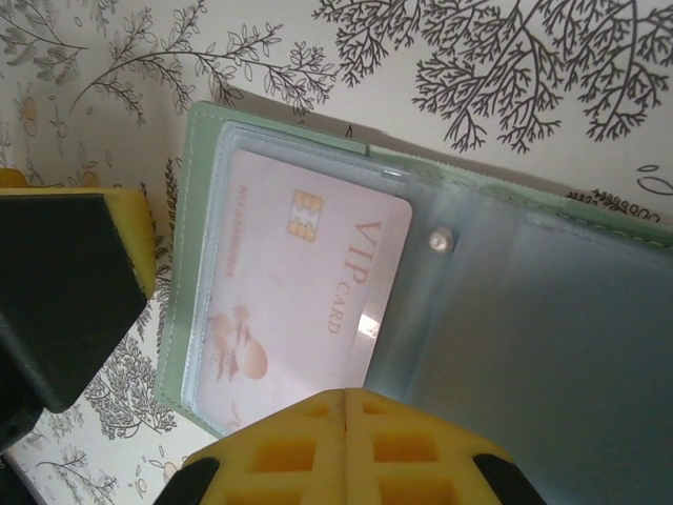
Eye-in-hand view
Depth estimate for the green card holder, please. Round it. About 9 cm
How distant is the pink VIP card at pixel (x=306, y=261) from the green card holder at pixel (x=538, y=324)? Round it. About 6 cm
